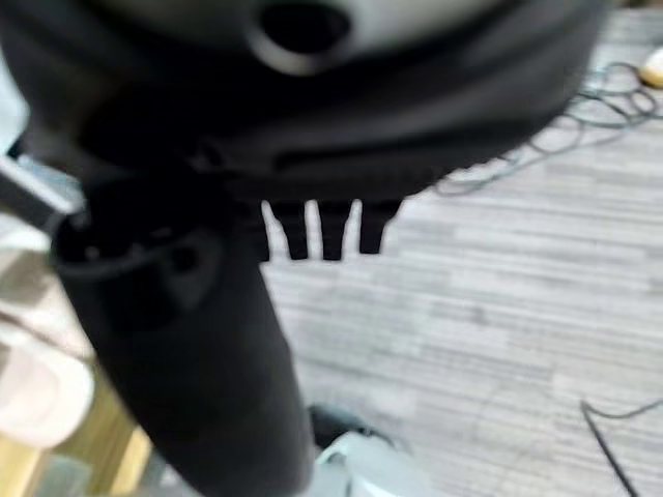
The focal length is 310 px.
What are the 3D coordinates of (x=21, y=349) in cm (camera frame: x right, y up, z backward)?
(-33.8, -10.0, -33.1)

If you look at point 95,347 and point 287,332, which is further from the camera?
point 287,332

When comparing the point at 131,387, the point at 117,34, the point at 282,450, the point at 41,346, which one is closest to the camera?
the point at 117,34

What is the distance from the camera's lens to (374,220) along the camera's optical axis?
0.117 meters

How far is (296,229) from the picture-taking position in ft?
0.401

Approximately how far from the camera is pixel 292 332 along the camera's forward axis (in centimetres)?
60.9

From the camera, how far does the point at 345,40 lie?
0.136 ft

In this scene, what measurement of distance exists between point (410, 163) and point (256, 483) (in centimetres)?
8.7

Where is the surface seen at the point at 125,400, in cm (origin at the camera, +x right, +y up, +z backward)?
(-4.1, -2.8, -6.1)

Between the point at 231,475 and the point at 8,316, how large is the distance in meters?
0.426

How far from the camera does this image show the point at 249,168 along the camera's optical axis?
5.4 cm

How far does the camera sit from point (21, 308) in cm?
34.3

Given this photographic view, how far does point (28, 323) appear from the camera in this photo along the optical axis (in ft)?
1.121

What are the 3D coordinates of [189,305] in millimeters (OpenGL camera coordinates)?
(-25, -9, -55)

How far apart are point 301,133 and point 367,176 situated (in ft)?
0.050

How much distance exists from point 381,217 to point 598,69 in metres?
0.950

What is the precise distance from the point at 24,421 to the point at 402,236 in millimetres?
615

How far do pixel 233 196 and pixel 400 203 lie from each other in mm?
60

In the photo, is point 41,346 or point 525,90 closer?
point 525,90

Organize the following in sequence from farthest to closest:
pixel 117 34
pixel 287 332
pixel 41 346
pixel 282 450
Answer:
1. pixel 287 332
2. pixel 41 346
3. pixel 282 450
4. pixel 117 34

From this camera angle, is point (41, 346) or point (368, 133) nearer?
point (368, 133)

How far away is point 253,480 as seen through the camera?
0.080 m

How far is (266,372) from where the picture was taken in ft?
0.228
